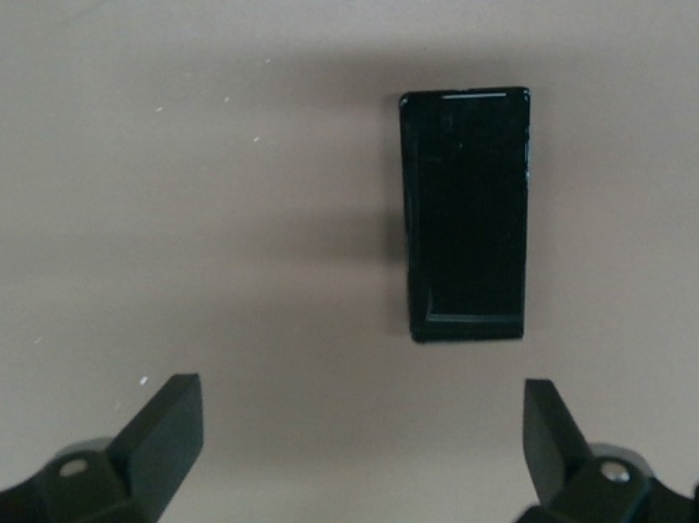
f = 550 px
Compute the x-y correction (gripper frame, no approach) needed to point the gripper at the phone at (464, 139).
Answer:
Right 1.8 in, up 2.8 in.
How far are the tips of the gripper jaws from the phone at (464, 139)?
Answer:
Around 6.7 in.
